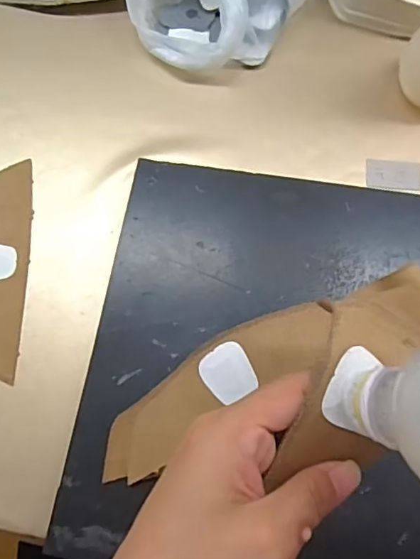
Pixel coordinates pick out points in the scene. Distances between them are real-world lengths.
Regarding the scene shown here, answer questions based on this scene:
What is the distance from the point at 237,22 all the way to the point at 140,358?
306mm

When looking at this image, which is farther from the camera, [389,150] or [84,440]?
[389,150]

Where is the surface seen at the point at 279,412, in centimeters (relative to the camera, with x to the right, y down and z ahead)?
(2.8, 5.4, 21.8)

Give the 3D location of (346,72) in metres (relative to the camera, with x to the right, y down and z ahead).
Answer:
(0.130, -0.198, 0.486)

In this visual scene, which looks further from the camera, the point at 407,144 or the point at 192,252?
the point at 407,144

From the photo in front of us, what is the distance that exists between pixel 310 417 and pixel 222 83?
363mm

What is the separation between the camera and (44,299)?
42.9 centimetres

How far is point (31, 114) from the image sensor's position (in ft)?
1.558

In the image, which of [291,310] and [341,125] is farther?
[341,125]

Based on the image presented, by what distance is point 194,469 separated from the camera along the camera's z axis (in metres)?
0.209

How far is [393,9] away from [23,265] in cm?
40.7

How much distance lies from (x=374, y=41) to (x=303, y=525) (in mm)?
448

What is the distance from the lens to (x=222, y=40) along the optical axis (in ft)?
1.479

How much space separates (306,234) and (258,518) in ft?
0.842

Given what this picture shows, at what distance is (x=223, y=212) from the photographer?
1.389 feet

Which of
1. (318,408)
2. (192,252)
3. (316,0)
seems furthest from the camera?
(316,0)

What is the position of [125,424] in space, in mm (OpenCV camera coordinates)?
(-60, 101, 371)

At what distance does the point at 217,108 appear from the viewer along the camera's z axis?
47.9 cm

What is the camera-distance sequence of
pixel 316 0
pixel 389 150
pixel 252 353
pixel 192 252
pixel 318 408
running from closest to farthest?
1. pixel 318 408
2. pixel 252 353
3. pixel 192 252
4. pixel 389 150
5. pixel 316 0

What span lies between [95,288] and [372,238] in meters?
0.228

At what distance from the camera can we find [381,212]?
420 mm

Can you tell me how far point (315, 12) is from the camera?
0.509 meters

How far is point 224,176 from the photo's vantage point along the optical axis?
432mm
